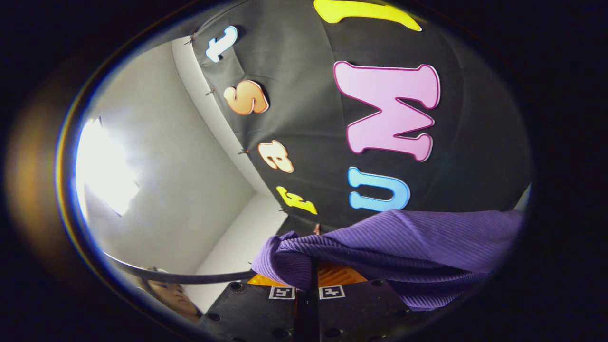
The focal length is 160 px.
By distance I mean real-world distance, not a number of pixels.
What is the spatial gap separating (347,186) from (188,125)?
1893 mm

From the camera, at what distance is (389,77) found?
0.267 metres

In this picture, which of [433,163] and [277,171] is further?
[277,171]

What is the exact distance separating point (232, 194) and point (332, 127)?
192.9 centimetres

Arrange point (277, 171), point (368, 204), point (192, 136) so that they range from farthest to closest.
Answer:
point (192, 136)
point (277, 171)
point (368, 204)

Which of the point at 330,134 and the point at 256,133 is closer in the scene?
the point at 330,134

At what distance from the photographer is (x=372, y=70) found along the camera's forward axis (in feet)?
0.907

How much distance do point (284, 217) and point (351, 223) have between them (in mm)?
934

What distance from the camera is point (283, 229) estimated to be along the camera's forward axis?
1.320 meters

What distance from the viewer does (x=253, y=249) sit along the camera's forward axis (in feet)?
4.907

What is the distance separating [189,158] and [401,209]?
2.022 meters

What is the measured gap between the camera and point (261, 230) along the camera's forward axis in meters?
1.652

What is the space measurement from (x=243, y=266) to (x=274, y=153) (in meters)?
1.512

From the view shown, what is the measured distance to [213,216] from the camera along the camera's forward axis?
165.9cm

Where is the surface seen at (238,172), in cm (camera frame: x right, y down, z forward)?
(-96.2, -3.8, 209.2)

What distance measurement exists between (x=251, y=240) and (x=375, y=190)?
1.582 meters

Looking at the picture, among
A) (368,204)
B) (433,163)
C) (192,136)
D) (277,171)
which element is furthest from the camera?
(192,136)

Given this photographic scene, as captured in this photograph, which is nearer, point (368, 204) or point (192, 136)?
point (368, 204)

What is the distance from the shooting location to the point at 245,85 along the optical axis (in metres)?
0.499

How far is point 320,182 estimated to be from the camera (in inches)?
29.41

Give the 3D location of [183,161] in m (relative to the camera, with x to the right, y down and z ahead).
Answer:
(-1.382, -0.178, 1.333)

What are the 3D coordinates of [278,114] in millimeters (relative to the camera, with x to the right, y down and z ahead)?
(-101, -271, 552)

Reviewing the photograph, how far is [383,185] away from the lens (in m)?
0.557
